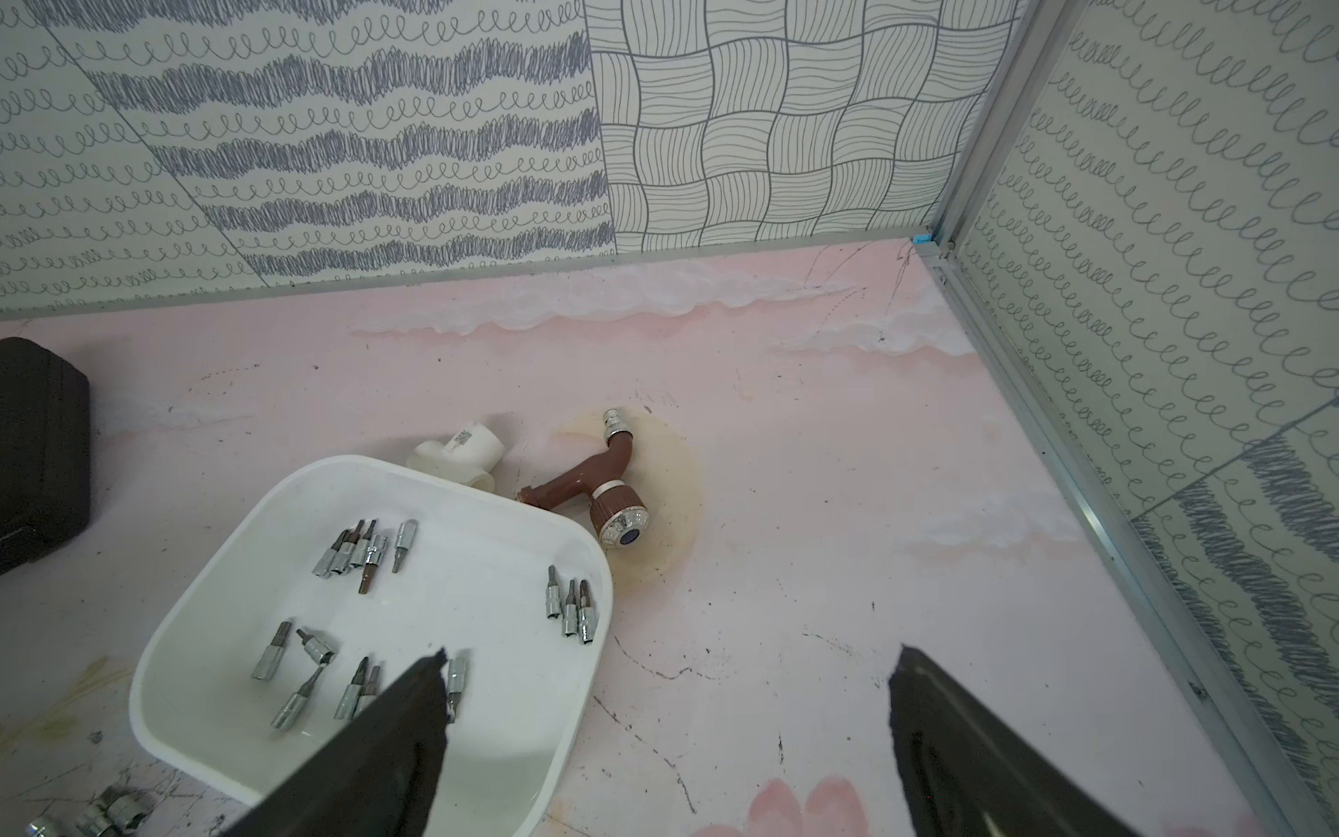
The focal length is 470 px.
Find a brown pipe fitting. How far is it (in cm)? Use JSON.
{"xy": [621, 515], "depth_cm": 32.1}
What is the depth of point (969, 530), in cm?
34.4
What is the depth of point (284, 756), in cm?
27.6
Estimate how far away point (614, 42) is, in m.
0.403
